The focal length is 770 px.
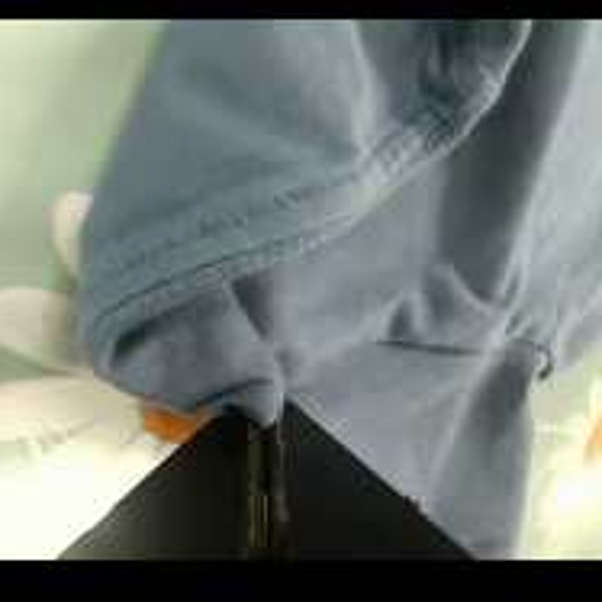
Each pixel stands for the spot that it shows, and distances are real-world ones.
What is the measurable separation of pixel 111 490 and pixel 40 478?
0.020 m

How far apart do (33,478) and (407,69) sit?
12.3 cm

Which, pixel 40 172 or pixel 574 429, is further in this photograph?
pixel 574 429

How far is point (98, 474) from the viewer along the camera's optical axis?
0.552 feet

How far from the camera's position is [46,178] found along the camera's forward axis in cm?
13.4

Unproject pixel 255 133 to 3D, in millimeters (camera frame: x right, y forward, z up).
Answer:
(-9, 149, 32)

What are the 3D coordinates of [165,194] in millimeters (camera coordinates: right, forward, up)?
(-25, 143, 20)

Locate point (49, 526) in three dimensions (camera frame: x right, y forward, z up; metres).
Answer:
(-0.054, 0.164, -0.048)

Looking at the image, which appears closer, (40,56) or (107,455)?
(40,56)

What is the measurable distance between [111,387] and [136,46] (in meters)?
0.069

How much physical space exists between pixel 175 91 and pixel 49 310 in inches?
1.85

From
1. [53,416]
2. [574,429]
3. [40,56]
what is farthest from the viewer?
[574,429]

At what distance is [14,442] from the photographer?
150 mm

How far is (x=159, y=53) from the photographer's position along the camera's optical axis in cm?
14.0

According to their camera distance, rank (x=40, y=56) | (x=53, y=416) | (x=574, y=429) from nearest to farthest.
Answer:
1. (x=40, y=56)
2. (x=53, y=416)
3. (x=574, y=429)

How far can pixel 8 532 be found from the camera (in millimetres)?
157

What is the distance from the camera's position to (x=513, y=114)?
0.718ft

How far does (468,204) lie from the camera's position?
8.82 inches

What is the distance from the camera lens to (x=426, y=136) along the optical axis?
0.611 feet

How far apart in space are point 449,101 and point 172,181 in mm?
79

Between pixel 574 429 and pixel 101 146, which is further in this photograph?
pixel 574 429

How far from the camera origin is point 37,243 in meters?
0.137
